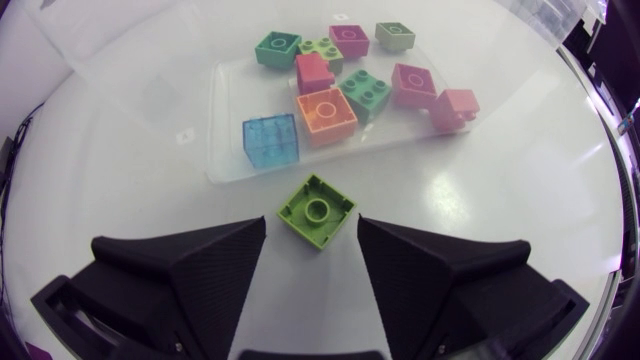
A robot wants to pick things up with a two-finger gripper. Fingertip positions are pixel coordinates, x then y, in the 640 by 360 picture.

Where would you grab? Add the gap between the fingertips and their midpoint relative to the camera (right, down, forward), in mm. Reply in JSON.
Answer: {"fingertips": [[226, 160], [325, 145]], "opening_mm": 68, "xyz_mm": [-24, -7, 150]}

